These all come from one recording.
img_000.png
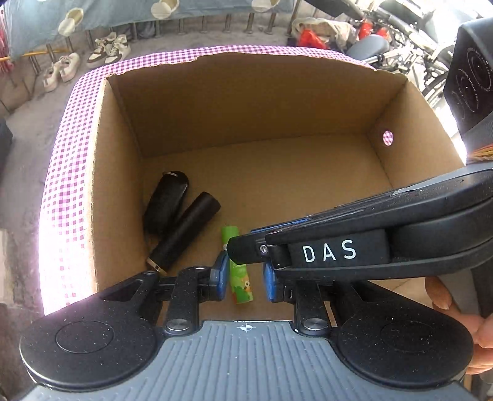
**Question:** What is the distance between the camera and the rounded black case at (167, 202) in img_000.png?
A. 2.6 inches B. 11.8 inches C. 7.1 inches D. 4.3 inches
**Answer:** C

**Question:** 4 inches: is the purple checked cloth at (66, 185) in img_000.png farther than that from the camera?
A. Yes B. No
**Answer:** A

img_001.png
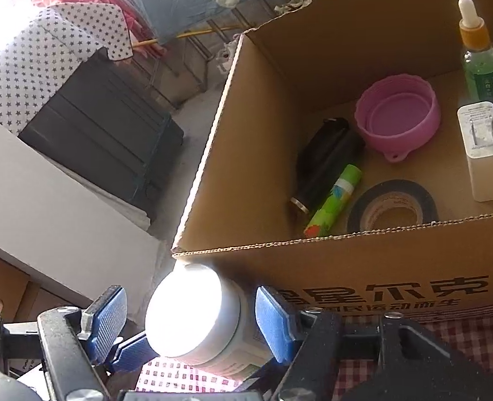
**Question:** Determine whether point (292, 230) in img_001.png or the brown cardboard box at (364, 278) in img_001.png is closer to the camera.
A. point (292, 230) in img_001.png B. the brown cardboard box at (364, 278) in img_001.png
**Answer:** B

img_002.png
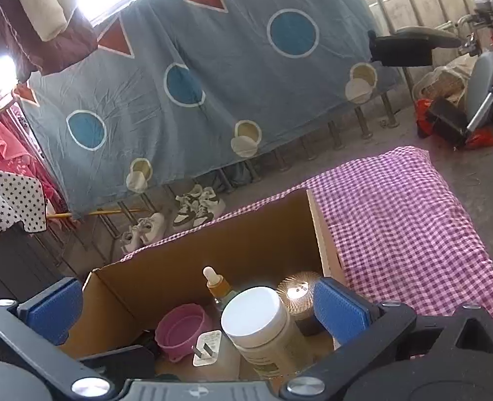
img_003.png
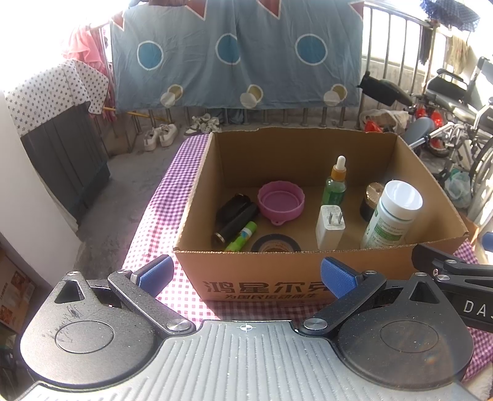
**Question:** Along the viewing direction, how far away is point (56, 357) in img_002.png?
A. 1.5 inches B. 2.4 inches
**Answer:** B

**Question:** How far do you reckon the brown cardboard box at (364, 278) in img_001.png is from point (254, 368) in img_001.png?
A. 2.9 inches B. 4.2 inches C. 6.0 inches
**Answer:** A

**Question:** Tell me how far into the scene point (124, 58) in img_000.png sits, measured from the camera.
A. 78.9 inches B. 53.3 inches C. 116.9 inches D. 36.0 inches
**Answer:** D

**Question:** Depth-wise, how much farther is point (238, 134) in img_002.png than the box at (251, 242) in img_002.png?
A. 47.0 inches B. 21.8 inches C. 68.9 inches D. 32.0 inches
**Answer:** A

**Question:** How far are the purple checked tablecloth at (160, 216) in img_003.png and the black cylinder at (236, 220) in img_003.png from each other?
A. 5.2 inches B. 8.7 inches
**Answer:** A

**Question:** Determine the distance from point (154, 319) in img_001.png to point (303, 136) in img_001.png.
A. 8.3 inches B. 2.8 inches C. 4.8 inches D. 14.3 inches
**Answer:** A

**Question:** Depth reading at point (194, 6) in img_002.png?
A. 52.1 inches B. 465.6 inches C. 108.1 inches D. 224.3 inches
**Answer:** A

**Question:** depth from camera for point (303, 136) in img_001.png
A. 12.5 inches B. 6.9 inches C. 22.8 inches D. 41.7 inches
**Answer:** A

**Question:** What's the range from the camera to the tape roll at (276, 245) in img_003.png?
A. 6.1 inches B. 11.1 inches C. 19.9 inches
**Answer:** B

